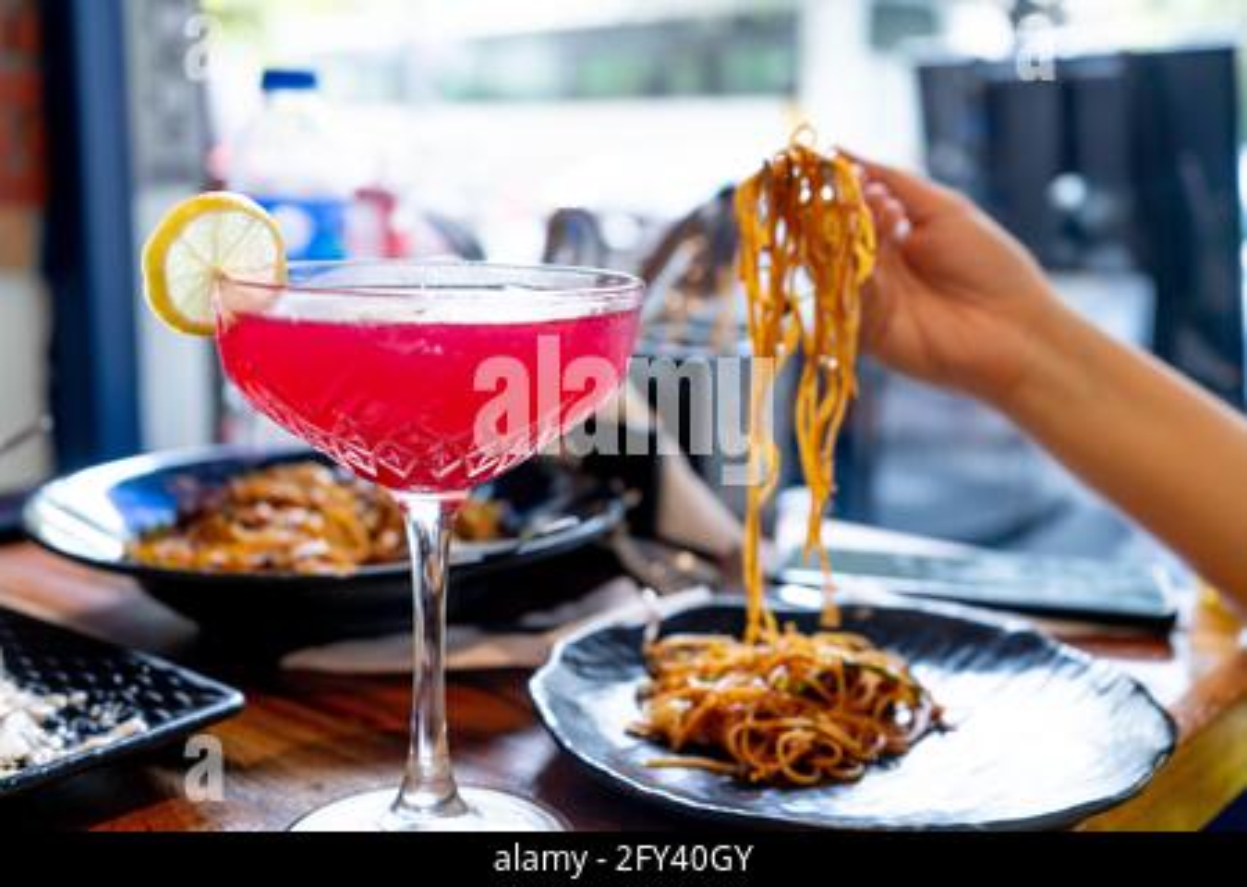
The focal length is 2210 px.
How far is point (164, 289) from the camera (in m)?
0.709
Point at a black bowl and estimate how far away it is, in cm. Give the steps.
Location: (300, 597)
Edges: (29, 530), (616, 525)
Apparent size = √((616 − 29)² + (530 − 525)²) = 587 px
Real size ≈ 22.8 cm
Depth = focal length × real size ÷ apparent size = 2210 × 22.8 ÷ 587 = 85.8 cm
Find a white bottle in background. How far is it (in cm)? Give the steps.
Location: (295, 198)
Edges: (261, 444), (308, 73)
Apparent size = √((308 − 261)² + (444 − 73)²) = 374 px
Real size ≈ 20.9 cm
Depth = focal length × real size ÷ apparent size = 2210 × 20.9 ÷ 374 = 123.5 cm
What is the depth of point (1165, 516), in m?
0.906
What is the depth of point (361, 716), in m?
0.780
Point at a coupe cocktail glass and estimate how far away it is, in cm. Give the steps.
Location: (428, 436)
Edges: (428, 264), (428, 824)
Apparent size = 824 − 264 = 560 px
Real size ≈ 17.1 cm
Depth = focal length × real size ÷ apparent size = 2210 × 17.1 ÷ 560 = 67.5 cm
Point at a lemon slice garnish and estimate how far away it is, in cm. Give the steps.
Location: (209, 256)
Edges: (151, 306), (264, 212)
Apparent size = √((264 − 151)² + (306 − 212)²) = 147 px
Real size ≈ 4.7 cm
Depth = focal length × real size ÷ apparent size = 2210 × 4.7 ÷ 147 = 70.7 cm
